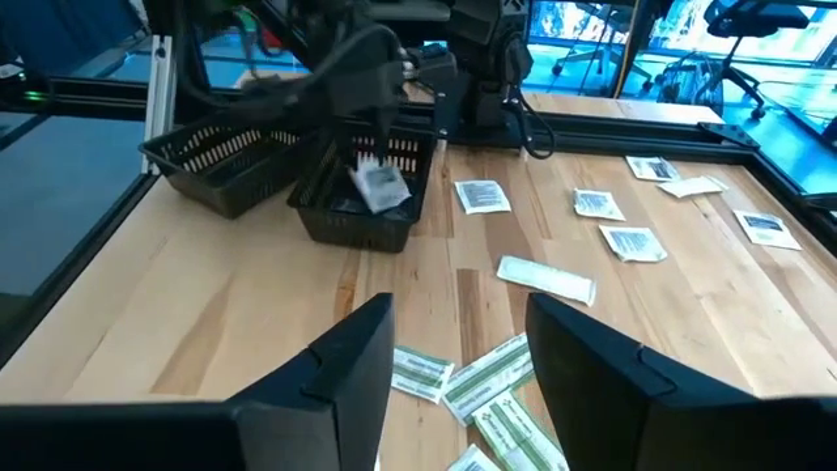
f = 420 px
1. I'm curious how wide the packet at pixel <378, 183> is.
5.0 cm.
2. So how far away from us is the packet at pixel <378, 183> in this picture?
43.8 cm.
